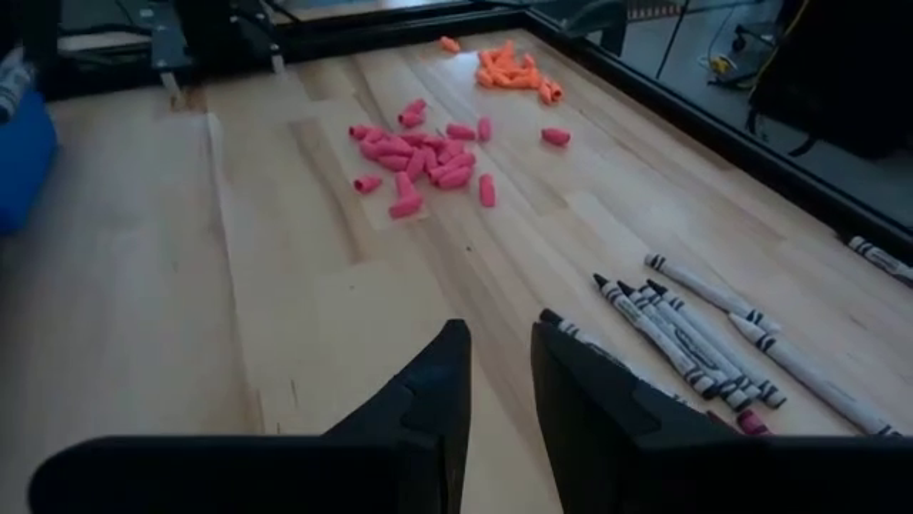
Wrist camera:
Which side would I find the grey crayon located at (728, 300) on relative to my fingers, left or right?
right
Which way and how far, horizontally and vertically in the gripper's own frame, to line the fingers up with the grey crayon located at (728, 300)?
14.1 centimetres right and 5.9 centimetres down
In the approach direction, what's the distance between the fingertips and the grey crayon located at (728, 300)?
14.5 centimetres
